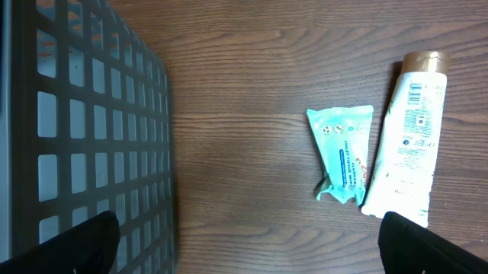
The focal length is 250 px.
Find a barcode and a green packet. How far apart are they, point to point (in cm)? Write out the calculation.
Barcode: pixel (415, 86), depth ≈ 29.3 cm
Green packet: pixel (339, 124), depth ≈ 31.5 cm
Gap in the image plane ≈ 9.5 cm
Depth gap = 31.5 - 29.3 = 2.2 cm
Distance = √(gap in the image plane² + depth gap²) = √(9.5² + 2.2²) = 9.8 cm
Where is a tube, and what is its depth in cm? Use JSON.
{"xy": [399, 194], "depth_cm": 30.6}
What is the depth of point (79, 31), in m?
0.167
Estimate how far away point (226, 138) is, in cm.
36.6
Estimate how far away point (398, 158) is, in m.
0.306
